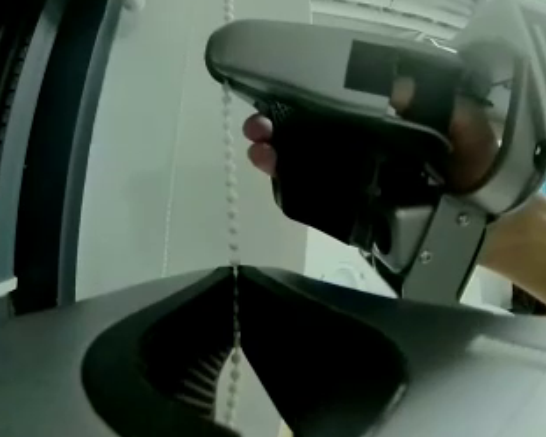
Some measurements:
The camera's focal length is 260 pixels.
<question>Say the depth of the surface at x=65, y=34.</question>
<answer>16.7cm.</answer>
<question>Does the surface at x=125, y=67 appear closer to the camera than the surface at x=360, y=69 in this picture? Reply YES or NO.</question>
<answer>NO.</answer>
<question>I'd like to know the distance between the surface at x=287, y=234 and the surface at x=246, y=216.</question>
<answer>4.2cm.</answer>
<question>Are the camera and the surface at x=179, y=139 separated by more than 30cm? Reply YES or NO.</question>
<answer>NO.</answer>
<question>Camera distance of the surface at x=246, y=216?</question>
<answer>25.2cm.</answer>
